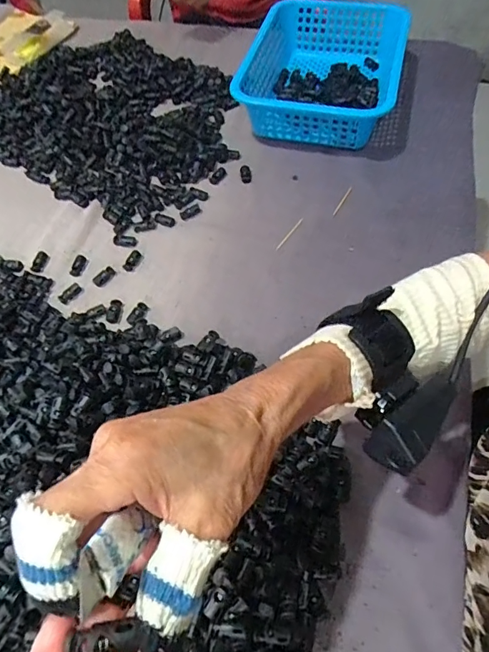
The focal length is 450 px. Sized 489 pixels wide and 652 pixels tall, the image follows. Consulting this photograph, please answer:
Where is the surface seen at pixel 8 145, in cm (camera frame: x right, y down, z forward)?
(-36.1, -27.6, 68.3)

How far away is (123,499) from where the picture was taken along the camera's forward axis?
0.17 meters

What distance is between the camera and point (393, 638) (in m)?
0.34

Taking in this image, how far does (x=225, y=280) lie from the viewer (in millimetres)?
530

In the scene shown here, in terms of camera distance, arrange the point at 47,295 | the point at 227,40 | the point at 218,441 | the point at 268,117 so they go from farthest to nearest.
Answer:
the point at 227,40, the point at 268,117, the point at 47,295, the point at 218,441

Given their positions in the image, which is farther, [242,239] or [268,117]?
[268,117]

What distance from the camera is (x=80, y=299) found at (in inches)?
20.77

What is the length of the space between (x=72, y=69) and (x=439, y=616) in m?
0.91

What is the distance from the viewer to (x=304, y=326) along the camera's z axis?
0.49m

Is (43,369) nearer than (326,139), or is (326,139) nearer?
(43,369)

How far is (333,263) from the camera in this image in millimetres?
533

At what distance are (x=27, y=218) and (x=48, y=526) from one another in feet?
1.79

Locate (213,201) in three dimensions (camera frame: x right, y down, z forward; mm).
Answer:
(-42, -167, 596)

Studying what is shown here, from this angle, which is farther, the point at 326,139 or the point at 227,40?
the point at 227,40

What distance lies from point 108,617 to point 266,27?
0.79m

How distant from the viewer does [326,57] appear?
0.76 m

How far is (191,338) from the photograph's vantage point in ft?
1.62

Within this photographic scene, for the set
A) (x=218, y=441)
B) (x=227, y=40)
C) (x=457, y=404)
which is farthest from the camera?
(x=227, y=40)

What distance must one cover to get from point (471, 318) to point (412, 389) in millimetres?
68

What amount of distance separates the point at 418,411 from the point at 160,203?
451 millimetres

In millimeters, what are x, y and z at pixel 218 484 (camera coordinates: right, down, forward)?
(-11, 66, 189)

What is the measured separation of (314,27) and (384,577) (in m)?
0.81

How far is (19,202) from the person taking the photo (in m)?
0.63
